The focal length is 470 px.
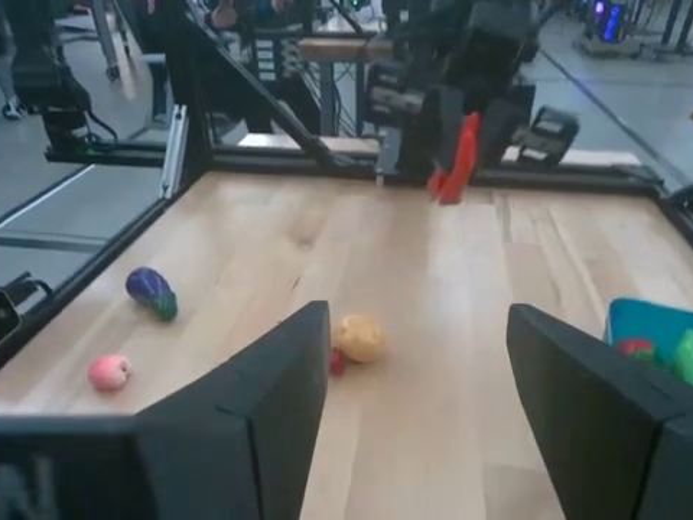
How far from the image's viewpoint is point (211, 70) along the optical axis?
724mm

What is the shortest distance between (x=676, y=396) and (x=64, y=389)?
0.461 m

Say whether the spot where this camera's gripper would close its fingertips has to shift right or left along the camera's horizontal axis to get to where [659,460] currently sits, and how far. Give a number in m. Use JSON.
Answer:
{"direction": "right", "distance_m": 0.022}

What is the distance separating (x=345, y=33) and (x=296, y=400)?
2.070m

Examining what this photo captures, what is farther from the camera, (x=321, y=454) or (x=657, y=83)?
(x=657, y=83)

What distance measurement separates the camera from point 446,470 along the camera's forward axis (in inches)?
13.14

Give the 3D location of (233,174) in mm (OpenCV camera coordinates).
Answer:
(-190, -145, 796)

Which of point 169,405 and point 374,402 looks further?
point 374,402

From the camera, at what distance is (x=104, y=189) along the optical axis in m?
2.810

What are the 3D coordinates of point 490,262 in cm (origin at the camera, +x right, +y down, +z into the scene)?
(17.5, 0.2, 55.6)

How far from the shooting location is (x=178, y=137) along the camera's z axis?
2.434 ft

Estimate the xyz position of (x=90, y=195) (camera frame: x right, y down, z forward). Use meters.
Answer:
(-1.468, -0.370, 2.739)

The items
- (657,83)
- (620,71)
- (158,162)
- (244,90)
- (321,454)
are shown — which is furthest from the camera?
(620,71)

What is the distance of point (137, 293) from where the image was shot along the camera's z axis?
19.11 inches

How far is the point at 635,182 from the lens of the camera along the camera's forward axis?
2.268ft

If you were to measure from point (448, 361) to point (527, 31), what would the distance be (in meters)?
0.284

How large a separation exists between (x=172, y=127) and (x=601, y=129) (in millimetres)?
3407

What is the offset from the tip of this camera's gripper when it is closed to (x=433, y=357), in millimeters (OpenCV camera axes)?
(64, 72, 319)

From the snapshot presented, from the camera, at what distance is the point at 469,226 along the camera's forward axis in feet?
2.059

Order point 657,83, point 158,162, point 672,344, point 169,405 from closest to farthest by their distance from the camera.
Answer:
1. point 169,405
2. point 672,344
3. point 158,162
4. point 657,83

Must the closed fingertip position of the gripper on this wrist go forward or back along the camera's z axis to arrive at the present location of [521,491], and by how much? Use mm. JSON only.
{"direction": "forward", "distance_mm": 210}

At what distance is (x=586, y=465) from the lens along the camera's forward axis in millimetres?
71

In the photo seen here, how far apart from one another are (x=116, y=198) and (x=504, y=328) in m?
2.700

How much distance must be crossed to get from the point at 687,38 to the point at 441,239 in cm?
572.0

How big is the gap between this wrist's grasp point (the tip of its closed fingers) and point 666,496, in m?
0.060

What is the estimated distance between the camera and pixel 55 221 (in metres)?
2.479

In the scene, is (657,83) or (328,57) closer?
(328,57)
